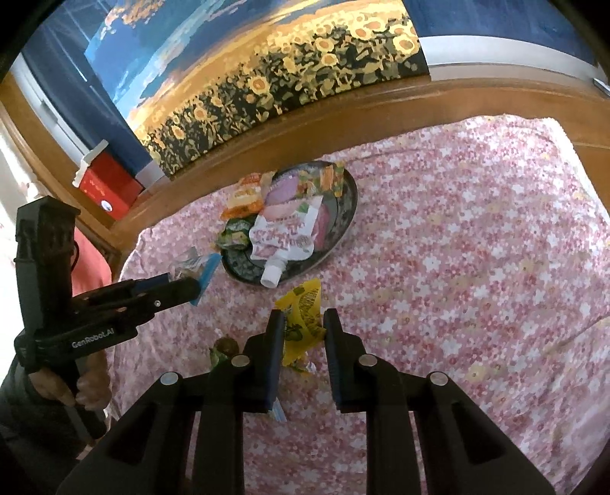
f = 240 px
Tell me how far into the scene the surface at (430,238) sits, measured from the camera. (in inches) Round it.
7 inches.
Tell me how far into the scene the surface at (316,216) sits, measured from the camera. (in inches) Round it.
8 inches.
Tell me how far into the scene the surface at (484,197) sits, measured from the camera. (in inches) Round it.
7 inches.
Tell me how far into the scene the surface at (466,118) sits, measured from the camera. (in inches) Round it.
8 inches.
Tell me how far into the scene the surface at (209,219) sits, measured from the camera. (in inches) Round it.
14 inches.
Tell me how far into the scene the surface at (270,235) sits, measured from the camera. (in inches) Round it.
9 inches.
